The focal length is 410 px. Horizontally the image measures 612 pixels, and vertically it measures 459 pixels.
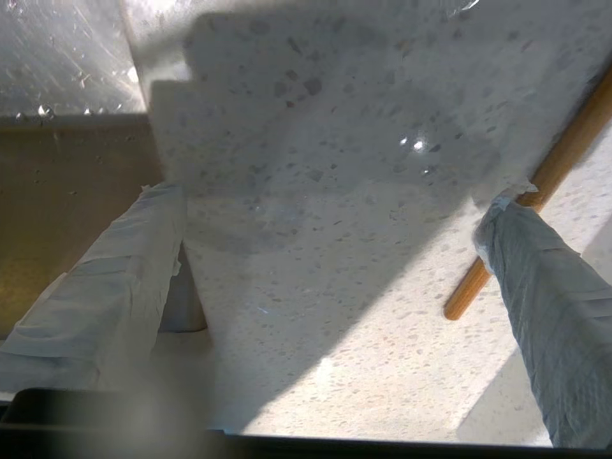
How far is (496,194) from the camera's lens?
0.141m

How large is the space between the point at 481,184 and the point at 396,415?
194 mm

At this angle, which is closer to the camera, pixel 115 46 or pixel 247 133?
pixel 247 133

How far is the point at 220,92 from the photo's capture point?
0.360 feet

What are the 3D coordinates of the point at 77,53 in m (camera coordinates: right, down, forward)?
(-0.169, -0.130, 0.301)

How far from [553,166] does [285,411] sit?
0.207 meters

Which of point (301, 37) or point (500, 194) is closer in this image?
point (301, 37)

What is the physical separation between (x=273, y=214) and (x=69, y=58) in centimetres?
26.1

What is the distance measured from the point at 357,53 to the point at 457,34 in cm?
2.5

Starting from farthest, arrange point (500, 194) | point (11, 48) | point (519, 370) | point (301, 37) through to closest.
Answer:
point (11, 48)
point (519, 370)
point (500, 194)
point (301, 37)

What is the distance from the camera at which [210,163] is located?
0.125 metres

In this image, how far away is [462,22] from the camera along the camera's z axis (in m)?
0.101

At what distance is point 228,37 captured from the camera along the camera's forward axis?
3.95 inches

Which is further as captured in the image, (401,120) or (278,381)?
(278,381)

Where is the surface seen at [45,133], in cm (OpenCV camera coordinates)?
(-21.5, -7.9, 33.4)

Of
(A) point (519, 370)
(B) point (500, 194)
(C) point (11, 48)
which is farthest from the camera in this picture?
(C) point (11, 48)

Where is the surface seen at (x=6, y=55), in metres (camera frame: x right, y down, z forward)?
(-0.222, -0.128, 0.299)

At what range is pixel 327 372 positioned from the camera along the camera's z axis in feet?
0.738

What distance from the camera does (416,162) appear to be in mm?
130

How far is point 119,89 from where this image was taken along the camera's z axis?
31.6cm

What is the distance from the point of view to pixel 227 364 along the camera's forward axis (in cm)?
21.3

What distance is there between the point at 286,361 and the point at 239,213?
0.105 metres

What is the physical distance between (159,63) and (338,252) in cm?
8.8
